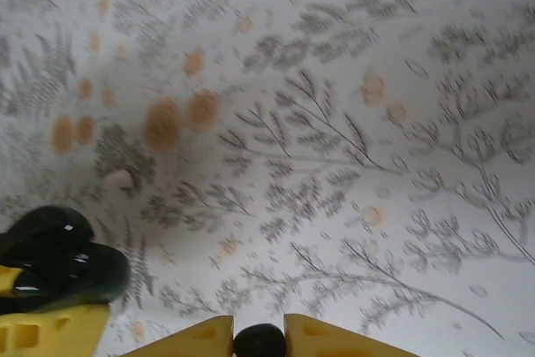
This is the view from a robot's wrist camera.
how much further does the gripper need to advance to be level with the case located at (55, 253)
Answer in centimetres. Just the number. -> 5.3
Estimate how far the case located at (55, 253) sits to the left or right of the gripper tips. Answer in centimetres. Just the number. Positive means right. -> -8.5
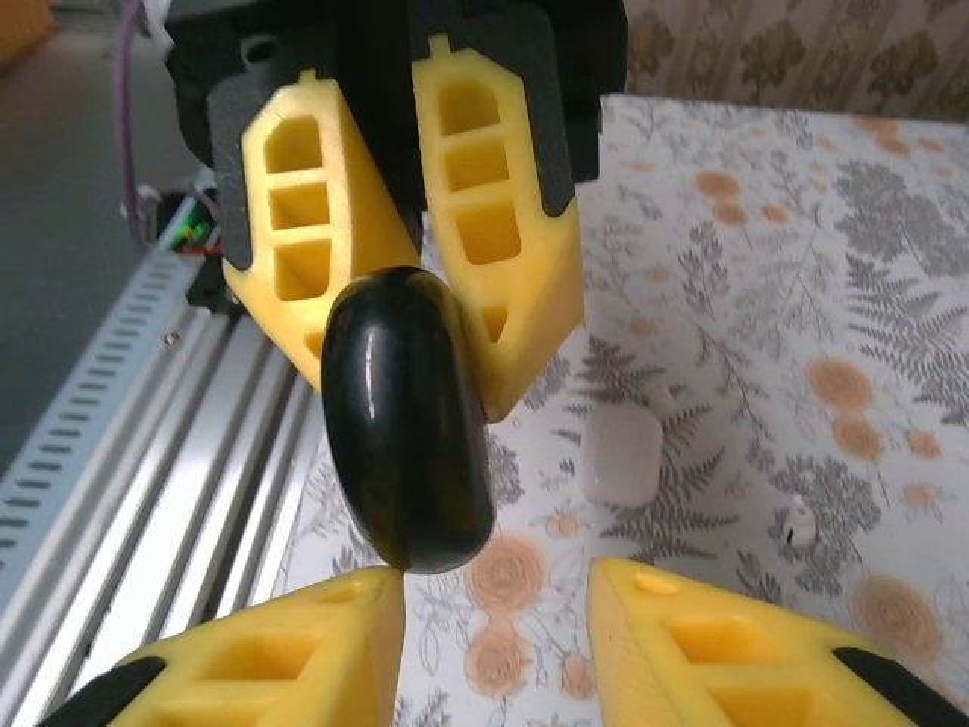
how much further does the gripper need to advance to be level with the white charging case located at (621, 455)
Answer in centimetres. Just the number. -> 20.4
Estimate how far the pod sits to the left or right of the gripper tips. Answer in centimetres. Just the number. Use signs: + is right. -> -1.2
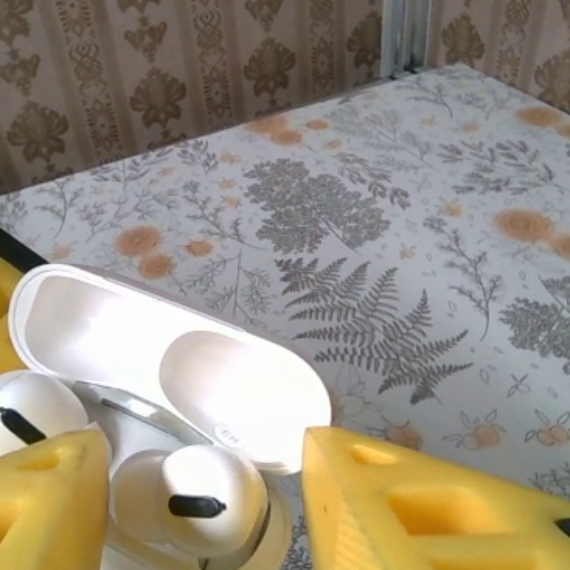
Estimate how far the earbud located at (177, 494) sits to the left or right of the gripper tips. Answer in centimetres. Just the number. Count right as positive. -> -0.4
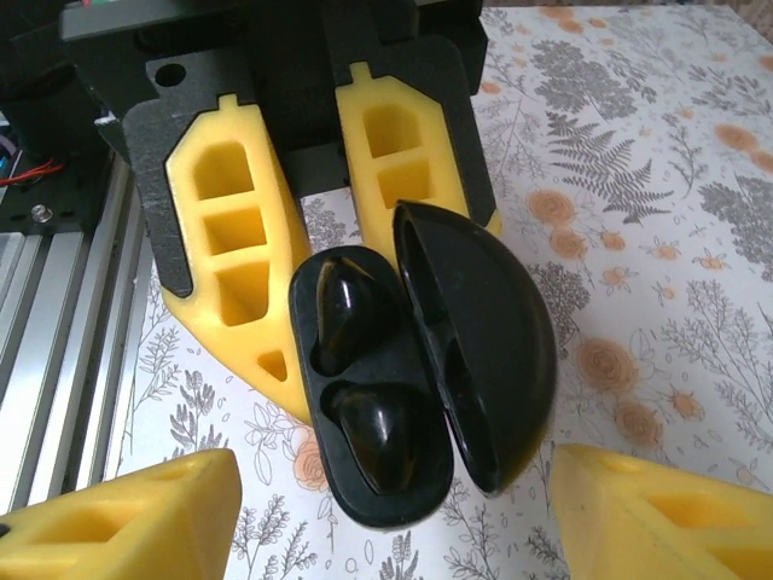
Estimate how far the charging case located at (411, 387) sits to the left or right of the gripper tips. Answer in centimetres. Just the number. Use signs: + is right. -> 0.2
